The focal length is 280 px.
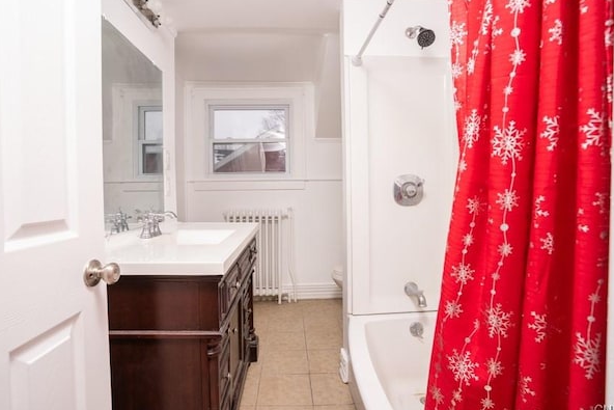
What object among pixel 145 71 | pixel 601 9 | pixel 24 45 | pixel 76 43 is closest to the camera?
pixel 601 9

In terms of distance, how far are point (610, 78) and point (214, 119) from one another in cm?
282

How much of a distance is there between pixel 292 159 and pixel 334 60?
1.04m

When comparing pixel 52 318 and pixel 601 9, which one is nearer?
pixel 601 9

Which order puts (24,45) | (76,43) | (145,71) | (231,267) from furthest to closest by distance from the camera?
(145,71), (231,267), (76,43), (24,45)

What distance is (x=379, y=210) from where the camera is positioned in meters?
1.58

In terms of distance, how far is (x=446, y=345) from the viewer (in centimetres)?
57

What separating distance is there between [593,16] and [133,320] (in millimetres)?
1303

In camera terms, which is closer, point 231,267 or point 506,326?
point 506,326

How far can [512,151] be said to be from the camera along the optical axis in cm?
47

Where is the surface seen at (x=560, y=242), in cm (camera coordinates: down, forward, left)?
(6, 44, -40)

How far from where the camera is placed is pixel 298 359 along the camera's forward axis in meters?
1.83

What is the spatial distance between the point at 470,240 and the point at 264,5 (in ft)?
5.52

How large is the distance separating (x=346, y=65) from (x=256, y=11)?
656 mm

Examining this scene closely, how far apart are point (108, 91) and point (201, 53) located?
3.62 ft

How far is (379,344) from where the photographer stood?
1.45 m

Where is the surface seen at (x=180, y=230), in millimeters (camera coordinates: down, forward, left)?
(154, 1644, 759)

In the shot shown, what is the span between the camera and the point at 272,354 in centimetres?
188

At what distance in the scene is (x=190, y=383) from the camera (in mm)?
965

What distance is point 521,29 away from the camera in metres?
0.46

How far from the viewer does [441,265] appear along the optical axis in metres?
1.63

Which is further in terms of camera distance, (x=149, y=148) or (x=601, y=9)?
(x=149, y=148)

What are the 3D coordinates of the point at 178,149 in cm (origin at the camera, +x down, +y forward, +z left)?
(-48, 236, 111)
